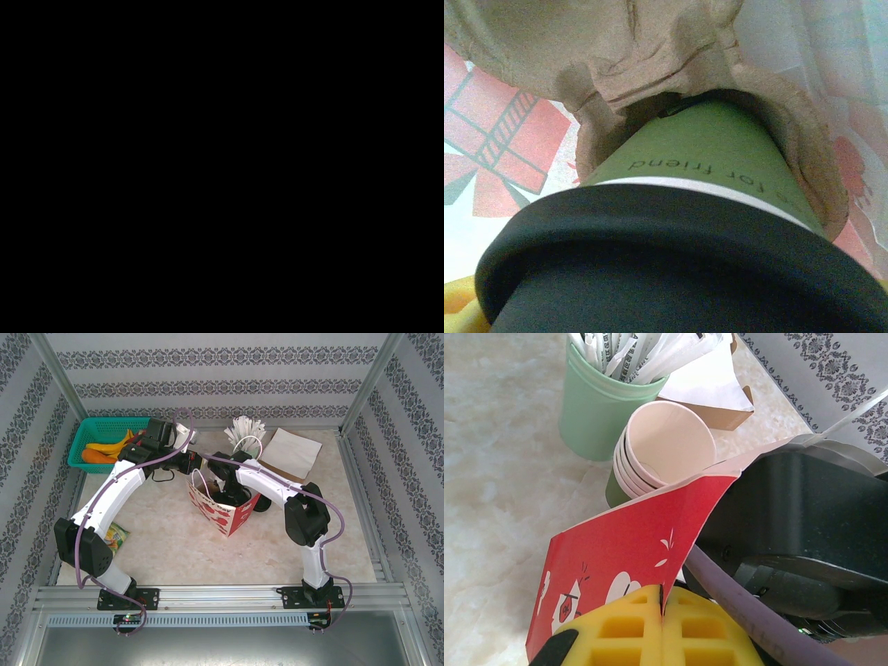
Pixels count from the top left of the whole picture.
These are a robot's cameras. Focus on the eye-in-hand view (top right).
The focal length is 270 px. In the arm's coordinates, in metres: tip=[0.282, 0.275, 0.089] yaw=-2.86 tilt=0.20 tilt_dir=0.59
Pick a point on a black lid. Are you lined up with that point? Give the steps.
Black lid: at (673, 263)
Spot straight below the gripper: (692, 163)
Offset right in the image: about 0.005 m, ignoring height (the point only appears left of the landing spot because of the viewpoint)
Offset up in the image: about 0.036 m, ignoring height (the point only appears below the landing spot because of the viewpoint)
Image right, in the arm's axes = (cos(yaw), sin(yaw)) = (cos(-2.86), sin(-2.86)) = (-0.961, -0.278)
Image up, in the arm's axes = (-sin(yaw), cos(yaw)) = (0.278, -0.961)
Move = offset right * image right + offset up * image up = 0.005 * (-0.961, -0.278) + 0.036 * (0.278, -0.961) = (0.005, -0.036) m
Target = tip + move = (0.282, 0.275) + (0.005, -0.036) = (0.287, 0.239) m
Distance to move = sqrt(0.005^2 + (-0.036)^2) = 0.036 m
Lined up (within 0.02 m)? 0.036 >= 0.02, so no
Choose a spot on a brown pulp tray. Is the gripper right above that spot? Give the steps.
Brown pulp tray: at (603, 62)
Spot straight below the gripper: (692, 163)
Offset right in the image: about -0.037 m
Offset up in the image: about 0.061 m
Image right, in the arm's axes = (cos(yaw), sin(yaw)) = (cos(-2.86), sin(-2.86)) = (-0.961, -0.278)
Image up, in the arm's axes = (-sin(yaw), cos(yaw)) = (0.278, -0.961)
Move = offset right * image right + offset up * image up = -0.037 * (-0.961, -0.278) + 0.061 * (0.278, -0.961) = (0.053, -0.048) m
Target = tip + move = (0.282, 0.275) + (0.053, -0.048) = (0.335, 0.227) m
Distance to move = sqrt(0.053^2 + (-0.048)^2) = 0.072 m
Lined up (within 0.02 m)? 0.072 >= 0.02, so no
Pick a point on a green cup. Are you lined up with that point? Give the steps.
Green cup: at (708, 149)
Spot straight below the gripper: (692, 163)
Offset right in the image: about 0.010 m
Offset up in the image: about 0.045 m
Image right, in the arm's axes = (cos(yaw), sin(yaw)) = (cos(-2.86), sin(-2.86)) = (-0.961, -0.278)
Image up, in the arm's axes = (-sin(yaw), cos(yaw)) = (0.278, -0.961)
Move = offset right * image right + offset up * image up = 0.010 * (-0.961, -0.278) + 0.045 * (0.278, -0.961) = (0.003, -0.046) m
Target = tip + move = (0.282, 0.275) + (0.003, -0.046) = (0.285, 0.229) m
Distance to move = sqrt(0.003^2 + (-0.046)^2) = 0.046 m
Lined up (within 0.02 m)? 0.046 >= 0.02, so no
